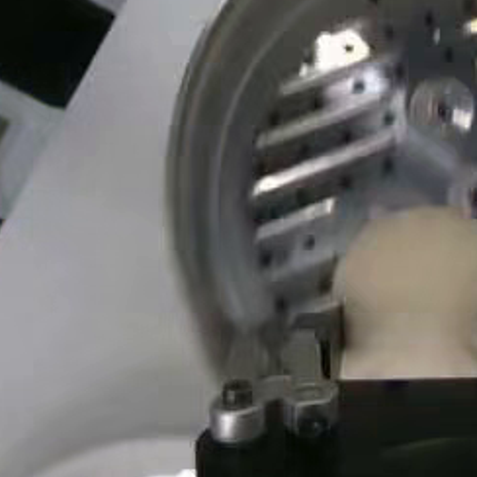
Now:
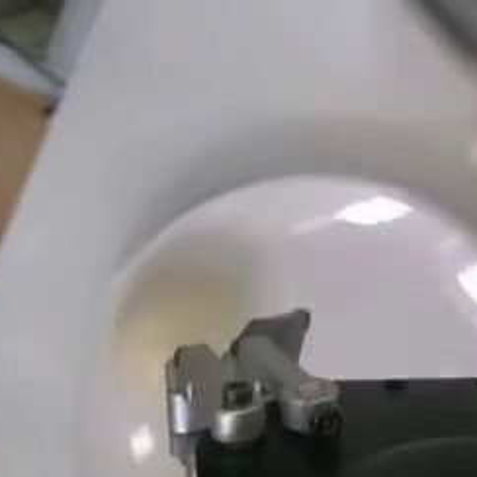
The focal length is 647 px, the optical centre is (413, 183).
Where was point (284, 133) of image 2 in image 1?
[161, 381]
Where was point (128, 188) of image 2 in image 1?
[3, 430]
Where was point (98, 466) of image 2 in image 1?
out of view
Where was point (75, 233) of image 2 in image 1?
out of view
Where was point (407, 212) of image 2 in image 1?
hidden
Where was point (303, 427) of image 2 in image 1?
on the gripper
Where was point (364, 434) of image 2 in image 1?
on the gripper
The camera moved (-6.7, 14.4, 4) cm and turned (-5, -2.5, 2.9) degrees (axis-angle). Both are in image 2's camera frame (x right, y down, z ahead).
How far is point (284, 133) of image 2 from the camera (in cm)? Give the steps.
In image 1: (161, 381)
Lens distortion: small
Corrected for the turn = (161, 381) rotated by (5, 2.5, -2.9) degrees = (207, 329)
Shift in y = 329 - 133 = 196 px
Pixels from centre = 329 - 183 = 146 px
Depth = (focal length * move down - pixels from centre * move ahead) / shift = (647 * 14.4 - 146 * 4) / 196 = (9316.8 - 584) / 196 = 8732.8 / 196 = 44.6 cm
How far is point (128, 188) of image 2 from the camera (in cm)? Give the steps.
In image 1: (3, 430)
Lens distortion: too large to triangulate
Estimated depth: about 43.5 cm
